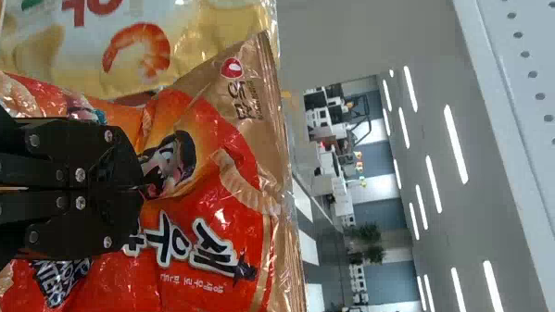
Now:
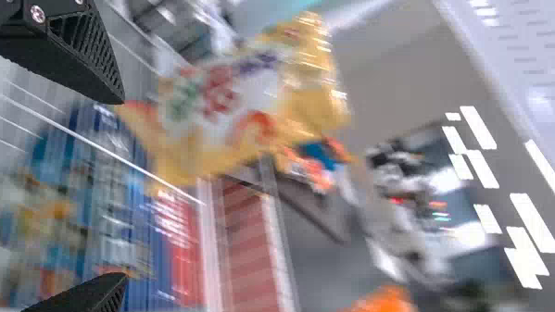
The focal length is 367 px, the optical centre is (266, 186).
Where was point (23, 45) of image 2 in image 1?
on the gripper
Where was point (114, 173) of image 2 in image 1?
out of view
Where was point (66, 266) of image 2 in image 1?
out of view
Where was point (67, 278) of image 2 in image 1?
out of view
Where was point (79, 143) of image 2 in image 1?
out of view
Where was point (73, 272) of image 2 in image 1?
out of view
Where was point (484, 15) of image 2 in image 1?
out of view
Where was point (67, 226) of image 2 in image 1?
out of view
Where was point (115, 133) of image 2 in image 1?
out of view
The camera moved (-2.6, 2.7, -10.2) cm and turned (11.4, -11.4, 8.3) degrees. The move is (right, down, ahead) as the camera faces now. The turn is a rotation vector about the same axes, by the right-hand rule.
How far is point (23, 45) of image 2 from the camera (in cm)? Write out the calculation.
In image 1: it moves with the camera, so can't triangulate
Depth ≈ 10.8 cm
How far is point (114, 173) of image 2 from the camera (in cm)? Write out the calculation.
In image 1: out of view, so can't triangulate
Depth ≈ 42.1 cm
